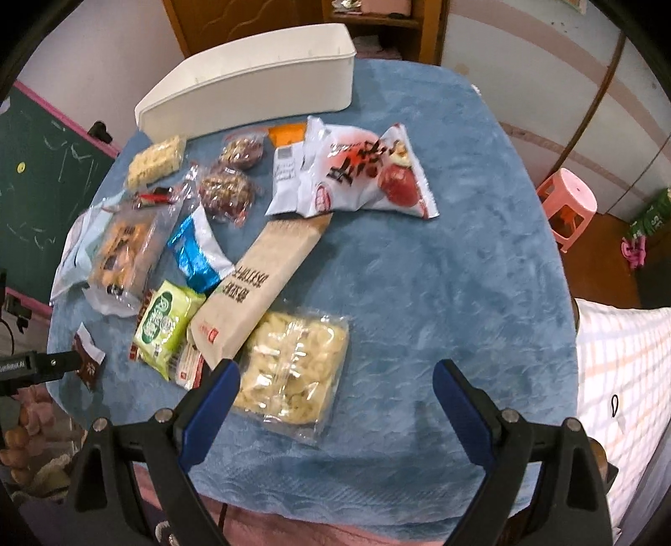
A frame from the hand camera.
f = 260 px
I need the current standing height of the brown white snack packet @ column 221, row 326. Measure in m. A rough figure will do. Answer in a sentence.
I'd say 0.04 m.

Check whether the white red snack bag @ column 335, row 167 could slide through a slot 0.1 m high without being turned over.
yes

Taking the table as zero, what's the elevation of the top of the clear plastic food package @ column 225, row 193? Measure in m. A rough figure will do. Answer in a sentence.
It reaches 0.03 m.

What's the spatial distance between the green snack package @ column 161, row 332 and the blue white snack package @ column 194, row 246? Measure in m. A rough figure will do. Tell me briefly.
Somewhere around 0.08 m.

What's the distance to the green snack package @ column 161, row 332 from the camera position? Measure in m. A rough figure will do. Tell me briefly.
Roughly 0.16 m from the viewpoint.

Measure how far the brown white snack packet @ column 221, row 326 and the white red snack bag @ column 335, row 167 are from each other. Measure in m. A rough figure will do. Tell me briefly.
approx 0.14 m

